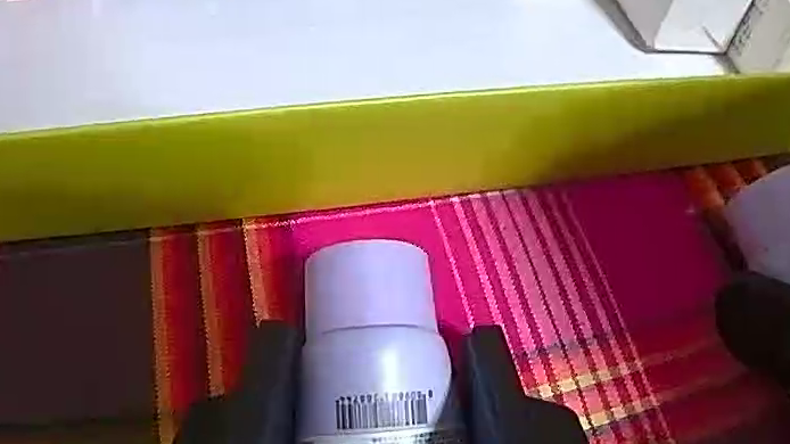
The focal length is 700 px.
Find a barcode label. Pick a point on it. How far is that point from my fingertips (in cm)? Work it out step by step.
Where the fingertips would meet: at (381, 344), depth: about 13.1 cm
Barcode label: at (386, 408), depth: about 10.5 cm
Forward = object depth - fingertip depth = 10.5 - 13.1 = -2.6 cm
Right of the fingertips: about 0.1 cm
Down from the fingertips: about 0.4 cm
Distance = sqrt(forward^2 + right^2 + down^2) = sqrt((-2.6)^2 + 0.1^2 + 0.4^2) = 2.6 cm
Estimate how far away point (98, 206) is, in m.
0.135
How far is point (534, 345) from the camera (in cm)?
13.5
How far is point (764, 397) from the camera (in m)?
0.129
